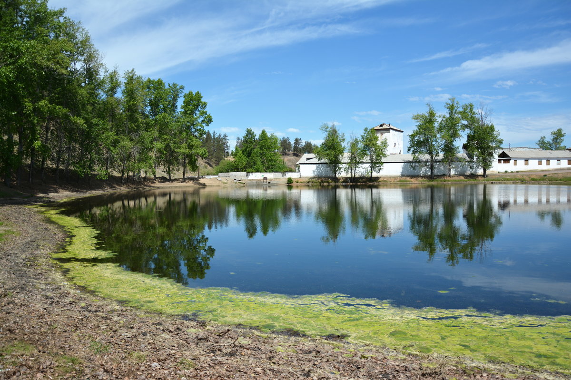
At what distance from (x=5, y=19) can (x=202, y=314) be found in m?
37.2

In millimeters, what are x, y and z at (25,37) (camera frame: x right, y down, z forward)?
(-25671, -15106, 36688)

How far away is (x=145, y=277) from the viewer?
1291 cm

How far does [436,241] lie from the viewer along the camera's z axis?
1888 cm

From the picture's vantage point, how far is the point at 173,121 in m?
76.5

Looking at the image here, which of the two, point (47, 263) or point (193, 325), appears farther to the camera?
point (47, 263)

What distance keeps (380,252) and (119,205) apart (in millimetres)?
30386

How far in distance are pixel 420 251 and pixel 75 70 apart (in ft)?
159

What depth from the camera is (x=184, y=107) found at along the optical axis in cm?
7962

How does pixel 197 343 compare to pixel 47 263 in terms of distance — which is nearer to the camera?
pixel 197 343

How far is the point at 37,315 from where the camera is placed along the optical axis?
7672mm

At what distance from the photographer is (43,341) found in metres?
6.21

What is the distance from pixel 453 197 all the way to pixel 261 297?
128 feet

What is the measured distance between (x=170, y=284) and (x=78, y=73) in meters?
46.3

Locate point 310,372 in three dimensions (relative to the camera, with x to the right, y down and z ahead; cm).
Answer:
(40, 294, 599)

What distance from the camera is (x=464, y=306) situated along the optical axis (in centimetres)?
993

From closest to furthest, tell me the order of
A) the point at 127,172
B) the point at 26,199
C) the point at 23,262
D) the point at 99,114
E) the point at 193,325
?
the point at 193,325 < the point at 23,262 < the point at 26,199 < the point at 99,114 < the point at 127,172

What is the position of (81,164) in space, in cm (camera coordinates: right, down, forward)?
(-2641, -332, 4794)

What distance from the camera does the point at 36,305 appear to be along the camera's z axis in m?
8.42

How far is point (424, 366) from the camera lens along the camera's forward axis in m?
6.38

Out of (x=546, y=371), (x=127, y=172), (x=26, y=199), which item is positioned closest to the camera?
(x=546, y=371)

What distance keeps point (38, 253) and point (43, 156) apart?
32854 millimetres

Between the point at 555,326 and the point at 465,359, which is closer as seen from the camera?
the point at 465,359
